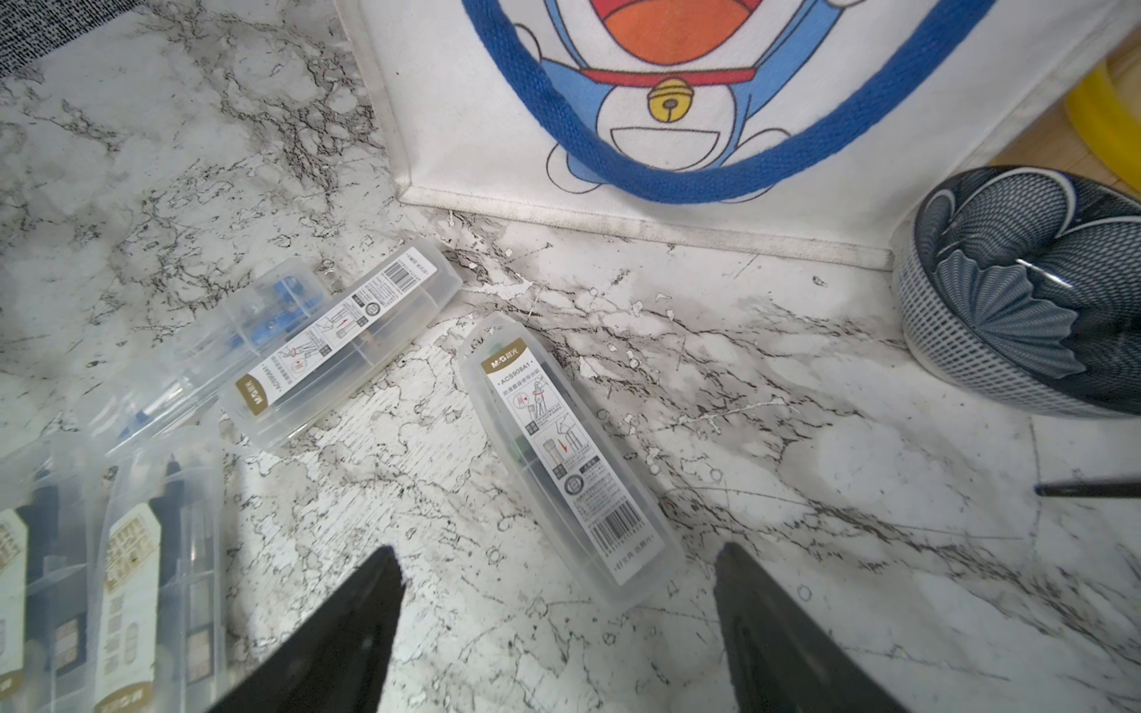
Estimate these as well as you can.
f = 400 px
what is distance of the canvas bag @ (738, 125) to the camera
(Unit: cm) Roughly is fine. I'd say 18 cm.
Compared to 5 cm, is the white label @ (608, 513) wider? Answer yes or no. no
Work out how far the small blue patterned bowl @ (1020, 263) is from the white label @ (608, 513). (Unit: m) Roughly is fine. My estimate is 0.24 m.
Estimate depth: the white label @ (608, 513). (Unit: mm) The white label @ (608, 513) sits about 169 mm away.
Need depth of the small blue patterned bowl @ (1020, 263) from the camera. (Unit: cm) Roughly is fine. It's about 20 cm away.
